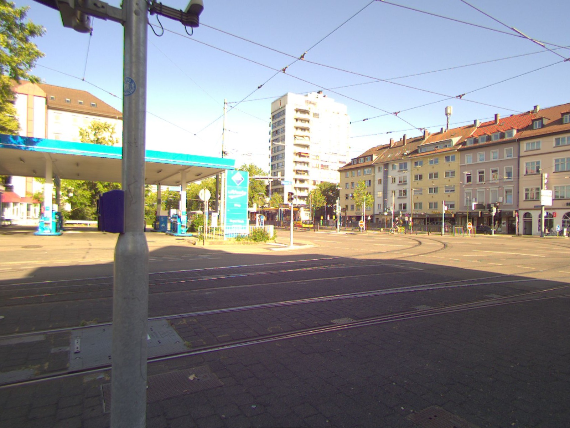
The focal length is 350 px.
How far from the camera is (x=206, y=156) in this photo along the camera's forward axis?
76.4 ft

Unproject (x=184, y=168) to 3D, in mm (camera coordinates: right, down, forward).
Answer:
(-7335, -3142, 25586)

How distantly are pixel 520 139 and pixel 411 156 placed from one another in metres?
20.6

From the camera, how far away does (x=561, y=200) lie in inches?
1962

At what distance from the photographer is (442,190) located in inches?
2599

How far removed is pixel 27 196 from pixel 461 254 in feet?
170

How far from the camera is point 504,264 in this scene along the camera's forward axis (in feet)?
35.9

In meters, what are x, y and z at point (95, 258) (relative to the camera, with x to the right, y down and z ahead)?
(-6.45, 1.46, 11.90)

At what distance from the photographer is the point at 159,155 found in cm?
2181

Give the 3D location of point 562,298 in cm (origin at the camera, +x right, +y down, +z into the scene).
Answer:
(493, 145, 623)

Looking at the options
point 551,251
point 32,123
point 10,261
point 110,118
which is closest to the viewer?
point 110,118

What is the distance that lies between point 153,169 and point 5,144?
33.0 ft

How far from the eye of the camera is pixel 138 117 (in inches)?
67.2

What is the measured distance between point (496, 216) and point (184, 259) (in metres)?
73.5

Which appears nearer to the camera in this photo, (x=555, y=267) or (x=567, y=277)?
(x=567, y=277)

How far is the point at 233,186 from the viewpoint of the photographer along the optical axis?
777 inches

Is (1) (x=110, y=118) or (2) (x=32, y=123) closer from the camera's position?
(1) (x=110, y=118)

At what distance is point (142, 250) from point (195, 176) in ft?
56.3

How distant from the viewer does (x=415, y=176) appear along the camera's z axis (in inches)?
2815

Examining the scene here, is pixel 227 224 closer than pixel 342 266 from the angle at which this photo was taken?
No

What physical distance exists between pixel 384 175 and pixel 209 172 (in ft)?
191

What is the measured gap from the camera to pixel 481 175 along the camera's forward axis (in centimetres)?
5971

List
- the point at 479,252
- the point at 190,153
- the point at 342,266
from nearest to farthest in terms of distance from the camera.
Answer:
the point at 342,266, the point at 479,252, the point at 190,153
